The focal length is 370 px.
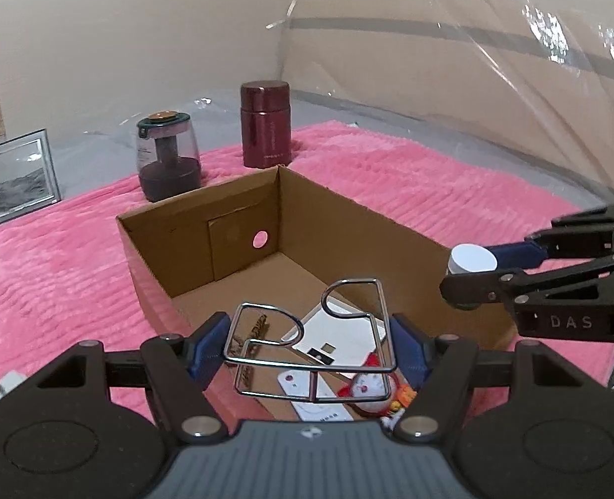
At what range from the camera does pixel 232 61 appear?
1.419 meters

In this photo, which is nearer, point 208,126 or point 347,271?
point 347,271

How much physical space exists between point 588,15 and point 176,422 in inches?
45.23

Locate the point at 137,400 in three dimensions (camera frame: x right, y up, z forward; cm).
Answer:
(-16.1, -14.6, 30.9)

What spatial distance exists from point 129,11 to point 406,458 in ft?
4.904

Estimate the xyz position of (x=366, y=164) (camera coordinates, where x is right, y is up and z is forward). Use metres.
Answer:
(0.131, 0.187, 0.802)

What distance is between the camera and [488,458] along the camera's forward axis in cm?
5.0

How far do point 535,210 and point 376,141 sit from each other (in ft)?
1.496

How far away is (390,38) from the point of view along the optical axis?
113.9 centimetres

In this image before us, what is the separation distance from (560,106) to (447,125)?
0.385m

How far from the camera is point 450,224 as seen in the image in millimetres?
603

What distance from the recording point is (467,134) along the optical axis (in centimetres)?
104.2

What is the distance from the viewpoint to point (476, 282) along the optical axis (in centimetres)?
19.3

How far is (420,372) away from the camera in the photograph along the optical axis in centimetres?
10.6

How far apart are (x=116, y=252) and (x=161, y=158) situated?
21.2cm

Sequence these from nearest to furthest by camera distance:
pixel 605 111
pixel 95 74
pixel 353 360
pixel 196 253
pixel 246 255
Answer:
1. pixel 353 360
2. pixel 196 253
3. pixel 246 255
4. pixel 605 111
5. pixel 95 74

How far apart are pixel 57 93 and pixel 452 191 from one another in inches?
50.80

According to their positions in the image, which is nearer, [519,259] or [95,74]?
[519,259]

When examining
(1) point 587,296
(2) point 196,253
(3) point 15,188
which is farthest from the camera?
(3) point 15,188

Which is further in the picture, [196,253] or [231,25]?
[231,25]

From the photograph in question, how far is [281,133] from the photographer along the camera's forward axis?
78.2 centimetres

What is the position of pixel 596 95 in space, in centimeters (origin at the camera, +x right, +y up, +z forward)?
(76.5, 39.3, 69.6)

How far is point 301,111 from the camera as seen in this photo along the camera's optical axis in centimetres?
125.9
